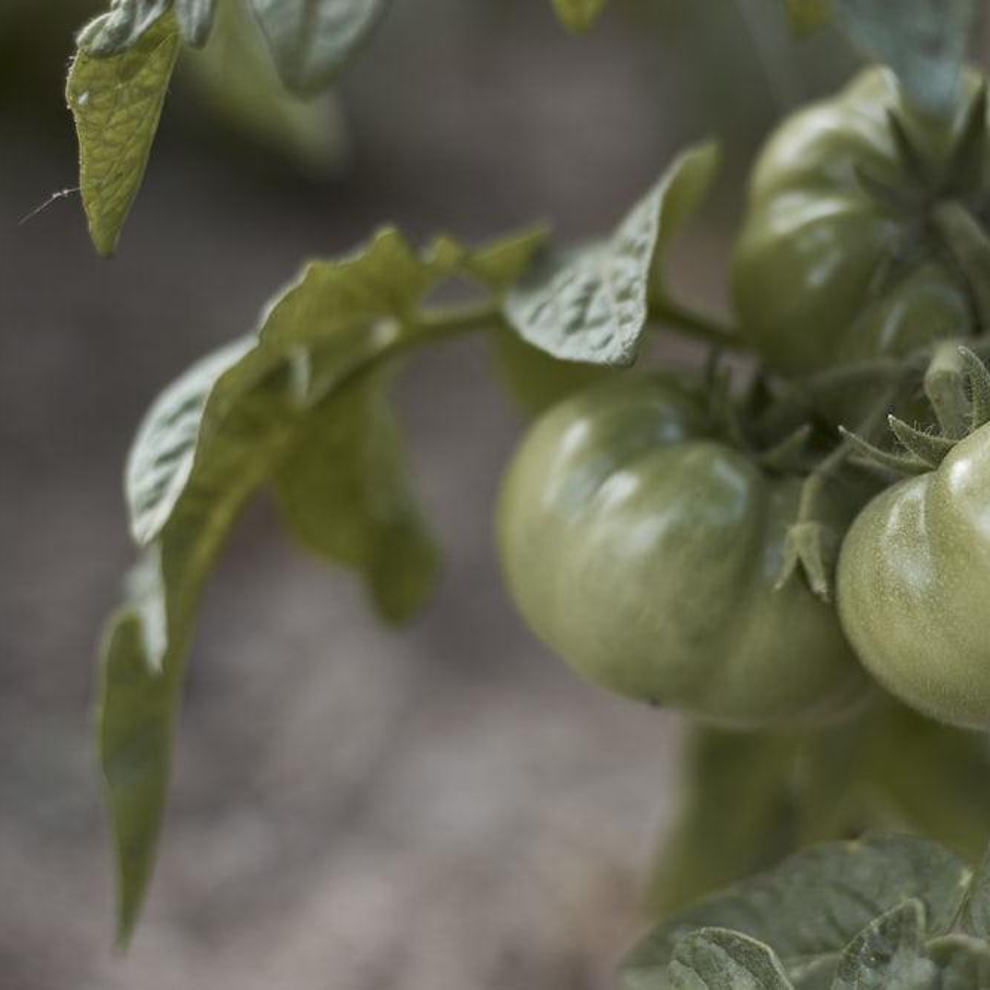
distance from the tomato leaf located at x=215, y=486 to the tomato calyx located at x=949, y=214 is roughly 147 mm
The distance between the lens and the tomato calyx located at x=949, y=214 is 431 mm.
